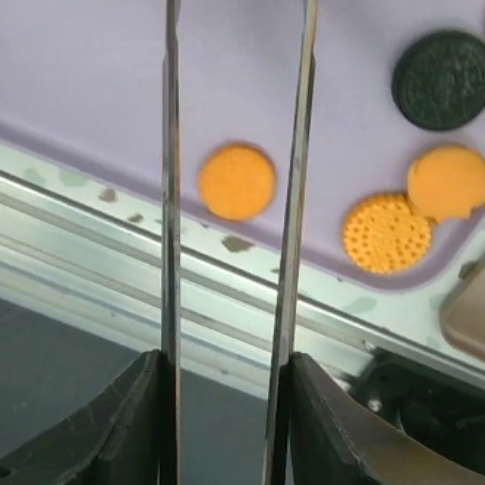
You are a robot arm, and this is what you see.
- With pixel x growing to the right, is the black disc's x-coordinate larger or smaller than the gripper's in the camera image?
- larger
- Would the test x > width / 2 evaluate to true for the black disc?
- yes
